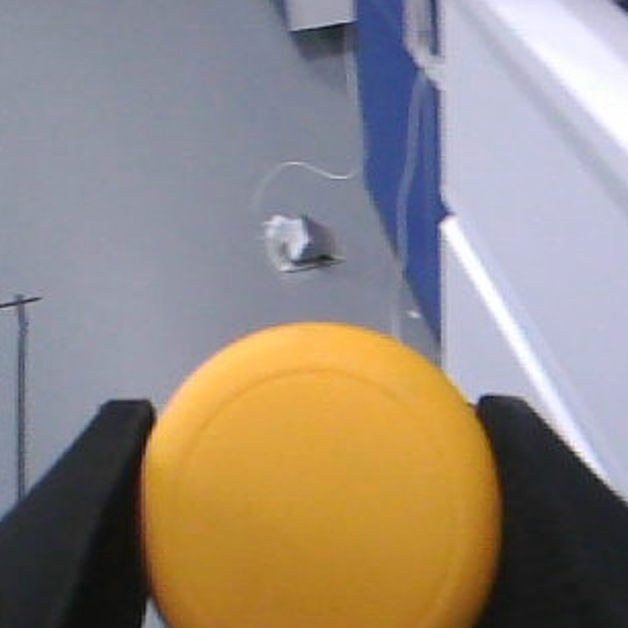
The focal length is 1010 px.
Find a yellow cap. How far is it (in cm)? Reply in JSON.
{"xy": [321, 499], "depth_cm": 10.1}
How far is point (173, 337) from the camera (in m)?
1.678
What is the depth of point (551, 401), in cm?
65.6
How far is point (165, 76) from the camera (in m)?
2.414
